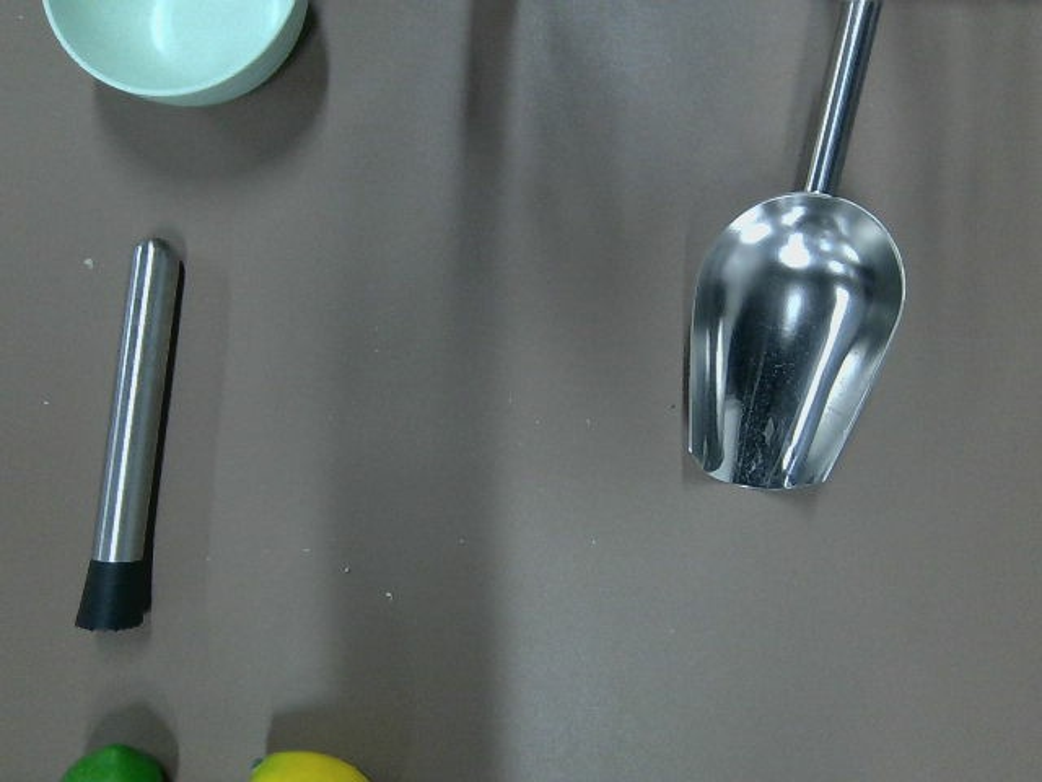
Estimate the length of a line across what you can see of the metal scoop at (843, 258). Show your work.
Physical size: about 8.1 cm
Edge pixels: (738, 217), (902, 281)
Size in pixels = sqrt((902 - 738)^2 + (281 - 217)^2) = 176 px
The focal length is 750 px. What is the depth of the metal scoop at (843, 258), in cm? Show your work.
Distance = focal length * physical size / size in pixels = 750 * 8.1 / 176 = 34.5 cm
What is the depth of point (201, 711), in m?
0.407
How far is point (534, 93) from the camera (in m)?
0.408
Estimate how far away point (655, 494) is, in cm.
39.6
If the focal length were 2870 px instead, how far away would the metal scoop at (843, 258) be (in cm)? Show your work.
Distance = focal length * physical size / size in pixels = 2870 * 8.1 / 176 = 132.1 cm
